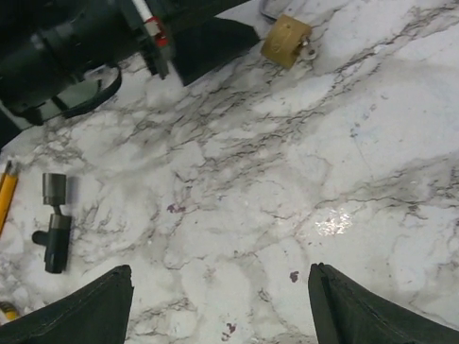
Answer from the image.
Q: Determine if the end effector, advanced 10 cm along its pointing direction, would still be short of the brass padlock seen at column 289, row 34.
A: Yes
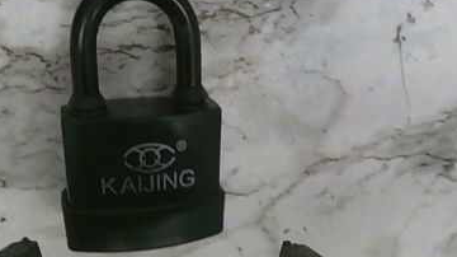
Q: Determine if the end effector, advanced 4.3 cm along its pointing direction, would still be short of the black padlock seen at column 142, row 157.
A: No
